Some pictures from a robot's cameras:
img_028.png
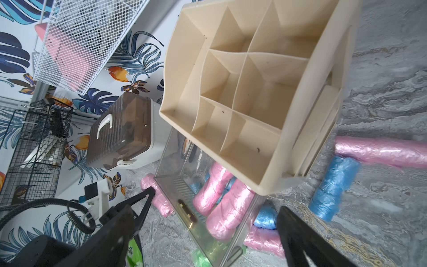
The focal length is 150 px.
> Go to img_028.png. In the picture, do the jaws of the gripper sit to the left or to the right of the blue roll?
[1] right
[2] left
2
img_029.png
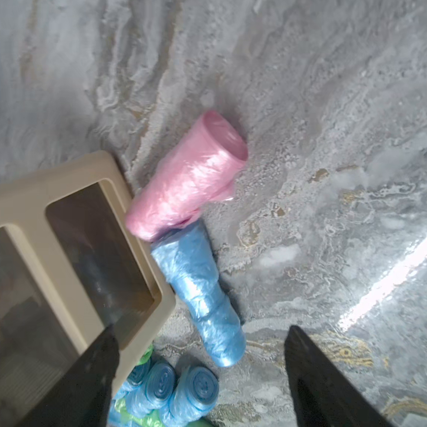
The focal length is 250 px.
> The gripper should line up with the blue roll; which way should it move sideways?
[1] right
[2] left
2
